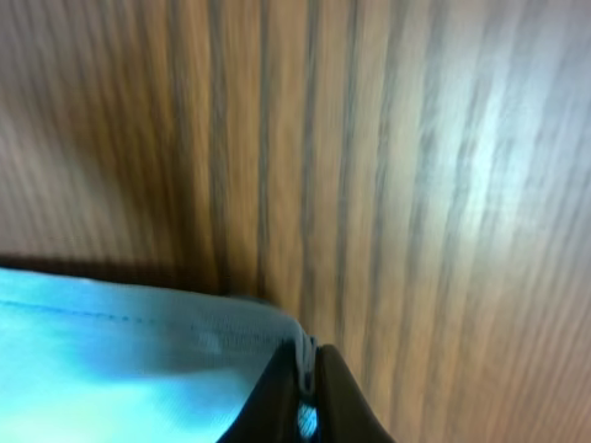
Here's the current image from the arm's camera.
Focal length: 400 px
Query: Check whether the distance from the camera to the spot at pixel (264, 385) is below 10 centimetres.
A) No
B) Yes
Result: B) Yes
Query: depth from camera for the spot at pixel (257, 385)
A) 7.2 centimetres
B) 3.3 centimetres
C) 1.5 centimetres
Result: A) 7.2 centimetres
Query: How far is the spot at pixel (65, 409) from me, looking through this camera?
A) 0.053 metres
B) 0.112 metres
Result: B) 0.112 metres
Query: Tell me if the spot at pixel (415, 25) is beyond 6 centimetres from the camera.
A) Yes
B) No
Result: A) Yes
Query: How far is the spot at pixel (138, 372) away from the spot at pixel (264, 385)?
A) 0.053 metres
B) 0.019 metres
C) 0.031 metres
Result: A) 0.053 metres
